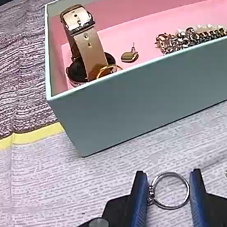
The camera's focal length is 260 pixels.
**Question:** How far away from the viewer does the earring located at (x=129, y=55) sit in centimetres?
**Answer:** About 21.2 cm from the camera.

**Question:** Which is at a greater distance from the camera, the tan-strap watch located at (x=85, y=47) or the pale blue box located at (x=195, y=89)?
**Answer:** The tan-strap watch is farther.

**Question:** i need the depth for point (x=1, y=62)
Answer in centimetres.
**Answer:** 26.1 cm.

**Question:** When you look at this photo, can you tell me which of the two, point (x=51, y=167) or point (x=157, y=171), is positioned farther away from the camera that took it?
**Answer:** Point (x=51, y=167) is further away.

